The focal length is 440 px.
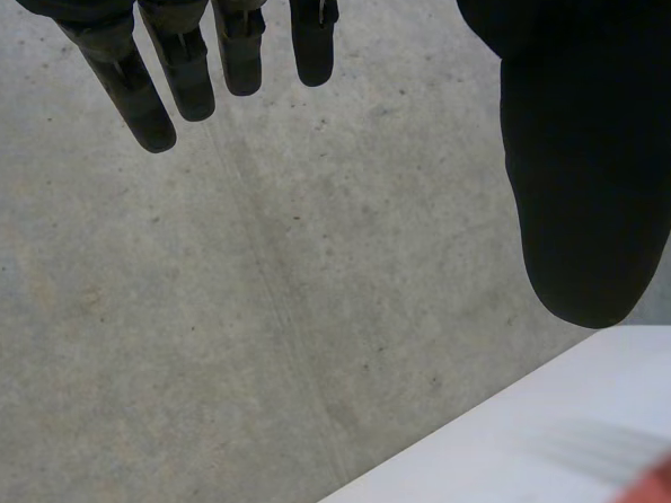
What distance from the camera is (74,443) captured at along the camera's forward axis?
0.576 meters

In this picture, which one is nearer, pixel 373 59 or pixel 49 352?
pixel 49 352

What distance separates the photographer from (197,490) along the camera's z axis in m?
0.621

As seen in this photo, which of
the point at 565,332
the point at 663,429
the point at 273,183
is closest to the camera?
the point at 663,429

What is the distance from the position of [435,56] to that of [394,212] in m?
0.347

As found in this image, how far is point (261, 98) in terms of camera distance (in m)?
0.740

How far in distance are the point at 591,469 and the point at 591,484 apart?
3.0cm

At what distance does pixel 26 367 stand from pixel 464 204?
2.479ft

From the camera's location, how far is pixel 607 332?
91.1 centimetres

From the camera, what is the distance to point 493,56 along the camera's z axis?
3.099 feet

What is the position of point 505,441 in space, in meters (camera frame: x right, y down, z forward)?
(0.254, 0.284, 0.664)

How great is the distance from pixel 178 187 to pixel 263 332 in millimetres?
257

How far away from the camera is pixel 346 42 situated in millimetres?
818

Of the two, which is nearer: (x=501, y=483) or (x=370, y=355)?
(x=501, y=483)

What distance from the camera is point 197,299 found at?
65.9 centimetres

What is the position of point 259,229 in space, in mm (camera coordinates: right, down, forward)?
(-121, -35, 708)

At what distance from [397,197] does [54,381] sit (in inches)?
23.71

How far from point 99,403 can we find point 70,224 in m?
0.249

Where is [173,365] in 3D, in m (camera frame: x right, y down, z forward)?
(-0.234, 0.165, 0.633)

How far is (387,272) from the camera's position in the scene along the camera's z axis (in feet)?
2.559

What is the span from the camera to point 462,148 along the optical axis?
880 millimetres

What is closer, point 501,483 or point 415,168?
point 501,483

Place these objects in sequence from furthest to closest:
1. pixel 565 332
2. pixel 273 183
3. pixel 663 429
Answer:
1. pixel 565 332
2. pixel 273 183
3. pixel 663 429
